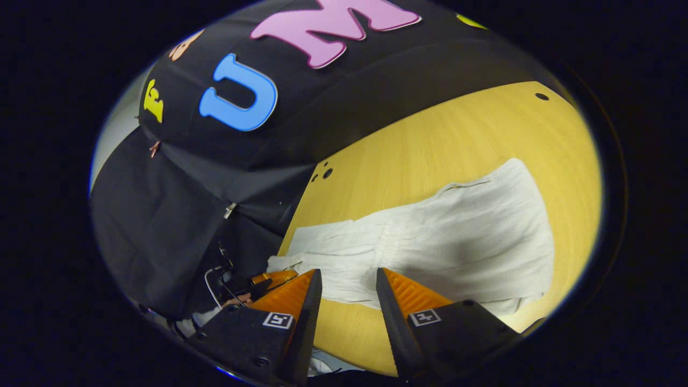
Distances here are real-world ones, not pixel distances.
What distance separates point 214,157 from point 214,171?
0.291ft

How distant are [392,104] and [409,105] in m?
0.05

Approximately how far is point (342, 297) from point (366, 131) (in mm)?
558

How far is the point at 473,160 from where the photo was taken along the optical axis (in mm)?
234

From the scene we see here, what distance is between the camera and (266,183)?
0.78m

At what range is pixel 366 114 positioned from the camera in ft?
1.58

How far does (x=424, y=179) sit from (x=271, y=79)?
1.648 ft

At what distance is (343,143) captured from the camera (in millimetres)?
619

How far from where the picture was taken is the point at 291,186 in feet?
2.72

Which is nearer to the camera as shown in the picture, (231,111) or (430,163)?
(430,163)

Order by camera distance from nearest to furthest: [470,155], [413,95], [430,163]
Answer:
[470,155]
[430,163]
[413,95]

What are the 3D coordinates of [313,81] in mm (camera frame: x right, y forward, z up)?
(-88, 367, 365)

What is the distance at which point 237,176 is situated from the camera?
0.72 meters

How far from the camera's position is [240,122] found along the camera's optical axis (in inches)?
18.82

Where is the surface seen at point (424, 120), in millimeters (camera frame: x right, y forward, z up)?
(223, 400, 247)

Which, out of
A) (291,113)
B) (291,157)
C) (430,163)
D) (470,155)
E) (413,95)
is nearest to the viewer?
(470,155)

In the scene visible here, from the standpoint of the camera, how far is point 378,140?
20.49 inches

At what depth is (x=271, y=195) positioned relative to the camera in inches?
33.28

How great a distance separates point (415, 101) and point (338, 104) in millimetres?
232

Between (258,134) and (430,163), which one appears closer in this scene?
(430,163)

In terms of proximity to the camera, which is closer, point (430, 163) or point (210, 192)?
point (430, 163)

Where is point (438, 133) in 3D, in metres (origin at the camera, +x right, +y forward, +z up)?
(0.217, 0.332, 0.171)

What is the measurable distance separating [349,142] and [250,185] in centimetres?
54.8
